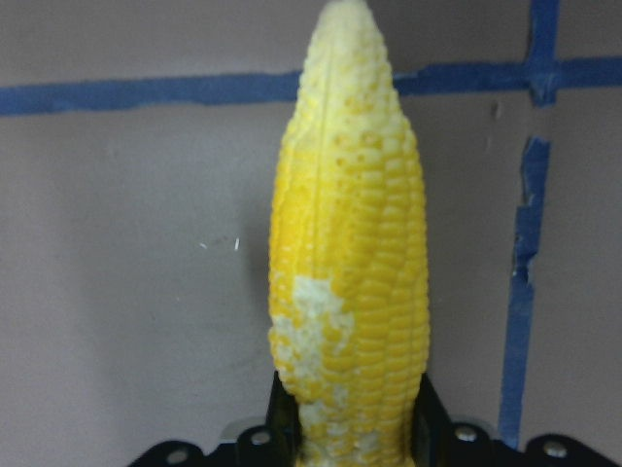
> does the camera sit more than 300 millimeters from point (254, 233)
no
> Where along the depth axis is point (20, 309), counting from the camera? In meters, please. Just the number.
0.185
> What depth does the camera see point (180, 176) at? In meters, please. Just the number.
0.169
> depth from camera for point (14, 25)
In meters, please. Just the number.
0.153
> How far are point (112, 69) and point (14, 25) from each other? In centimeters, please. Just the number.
3.5
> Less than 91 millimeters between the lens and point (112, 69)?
no
